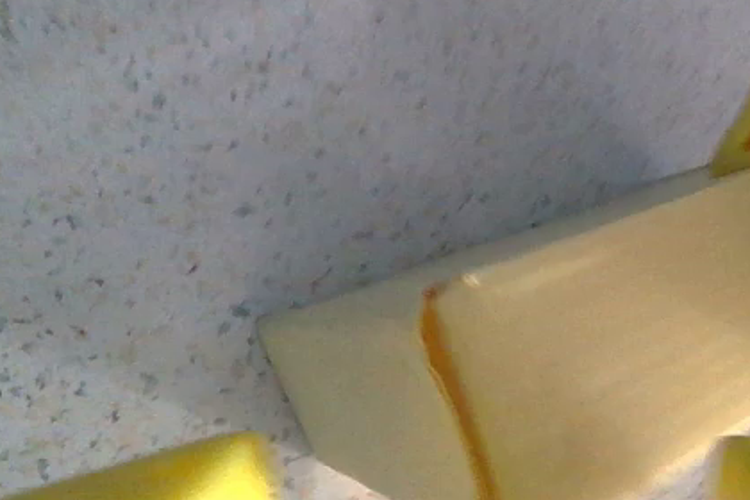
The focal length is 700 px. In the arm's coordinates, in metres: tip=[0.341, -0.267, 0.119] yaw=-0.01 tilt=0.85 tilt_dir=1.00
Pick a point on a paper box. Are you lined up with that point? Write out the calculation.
Paper box: pixel (622, 341)
Spot straight below the gripper: (476, 467)
Gap right in the image ≈ 0.023 m
Gap up in the image ≈ 0.017 m
Image right, in the arm's axes = (cos(yaw), sin(yaw)) = (cos(-0.01), sin(-0.01)) = (1.000, -0.010)
Image up, in the arm's axes = (-sin(yaw), cos(yaw)) = (0.010, 1.000)
Move = gap right * image right + gap up * image up = 0.023 * (1.000, -0.010) + 0.017 * (0.010, 1.000) = (0.023, 0.017) m
Goal = tip + move = (0.341, -0.267) + (0.023, 0.017) = (0.364, -0.250) m
Length of the move = sqrt(0.023^2 + 0.017^2) = 0.029 m
Lined up (within 0.02 m)? 0.029 >= 0.02, so no
